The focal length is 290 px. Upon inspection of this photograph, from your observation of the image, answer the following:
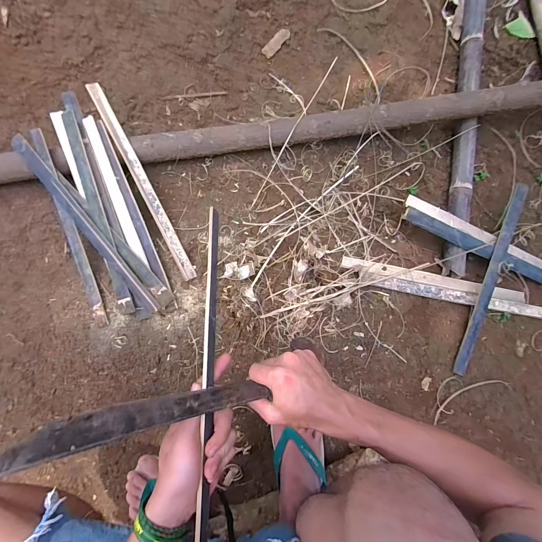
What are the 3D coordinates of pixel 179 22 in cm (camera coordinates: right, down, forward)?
(-22.2, -60.6, 69.9)

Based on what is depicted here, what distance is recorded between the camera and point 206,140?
0.625 m

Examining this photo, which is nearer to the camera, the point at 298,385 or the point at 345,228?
the point at 298,385

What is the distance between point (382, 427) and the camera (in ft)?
1.107

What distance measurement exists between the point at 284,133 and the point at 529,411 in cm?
83.0

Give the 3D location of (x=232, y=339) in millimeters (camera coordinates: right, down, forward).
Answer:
(-83, 148, 620)

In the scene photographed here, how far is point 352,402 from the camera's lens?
354mm

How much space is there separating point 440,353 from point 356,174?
0.465 m

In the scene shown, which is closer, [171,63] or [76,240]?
[76,240]

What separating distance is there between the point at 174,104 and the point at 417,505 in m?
0.810

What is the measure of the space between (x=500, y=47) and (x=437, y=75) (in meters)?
0.183

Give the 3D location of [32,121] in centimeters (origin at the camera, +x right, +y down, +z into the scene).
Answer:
(-56.7, -35.5, 68.0)

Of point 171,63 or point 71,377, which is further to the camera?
point 171,63

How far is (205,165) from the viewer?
26.35 inches

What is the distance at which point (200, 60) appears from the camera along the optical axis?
699mm

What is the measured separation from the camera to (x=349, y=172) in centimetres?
66.6

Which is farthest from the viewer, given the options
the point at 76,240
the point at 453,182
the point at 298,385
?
the point at 453,182

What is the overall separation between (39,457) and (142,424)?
0.076 meters

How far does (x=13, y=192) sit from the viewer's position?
658 millimetres

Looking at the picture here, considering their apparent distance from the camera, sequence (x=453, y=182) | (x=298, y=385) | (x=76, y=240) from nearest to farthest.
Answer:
1. (x=298, y=385)
2. (x=76, y=240)
3. (x=453, y=182)

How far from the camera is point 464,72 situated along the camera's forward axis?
2.269 feet

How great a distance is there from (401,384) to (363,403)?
0.355 meters

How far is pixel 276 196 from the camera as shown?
68.0cm
